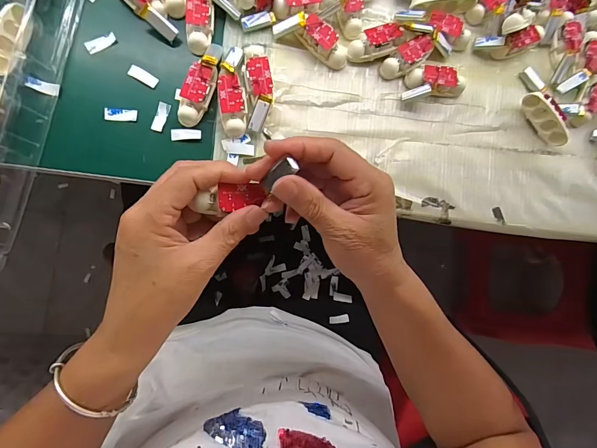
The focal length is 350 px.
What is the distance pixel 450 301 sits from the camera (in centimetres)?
115.4

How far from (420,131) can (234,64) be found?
19.7 centimetres

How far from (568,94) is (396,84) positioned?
0.706ft

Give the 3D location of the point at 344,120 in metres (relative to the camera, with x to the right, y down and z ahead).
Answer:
(0.047, -0.104, 0.353)

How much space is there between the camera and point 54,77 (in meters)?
0.31

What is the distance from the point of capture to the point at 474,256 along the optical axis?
3.513 feet

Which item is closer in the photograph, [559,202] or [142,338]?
[142,338]

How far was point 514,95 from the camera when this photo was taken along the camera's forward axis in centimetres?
38.1

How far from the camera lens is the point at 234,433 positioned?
0.26 m

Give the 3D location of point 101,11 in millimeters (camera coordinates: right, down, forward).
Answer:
(-183, -197, 324)

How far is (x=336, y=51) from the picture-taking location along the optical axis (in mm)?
342

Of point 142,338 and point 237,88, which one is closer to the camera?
point 142,338

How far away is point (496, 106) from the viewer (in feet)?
1.25

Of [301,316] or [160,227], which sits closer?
[160,227]

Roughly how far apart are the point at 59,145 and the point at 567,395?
171.2 cm

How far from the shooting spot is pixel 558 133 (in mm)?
369

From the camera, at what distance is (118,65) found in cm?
32.3

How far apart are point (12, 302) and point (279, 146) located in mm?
1128

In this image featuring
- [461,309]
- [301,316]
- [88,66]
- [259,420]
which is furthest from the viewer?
[461,309]

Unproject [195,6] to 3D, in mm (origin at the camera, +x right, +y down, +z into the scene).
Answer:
(-94, -199, 318)

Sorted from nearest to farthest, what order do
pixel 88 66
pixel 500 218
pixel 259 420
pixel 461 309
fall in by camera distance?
pixel 259 420 < pixel 88 66 < pixel 500 218 < pixel 461 309

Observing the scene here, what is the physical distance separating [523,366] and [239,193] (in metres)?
1.62

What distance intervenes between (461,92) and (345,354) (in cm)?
32.6
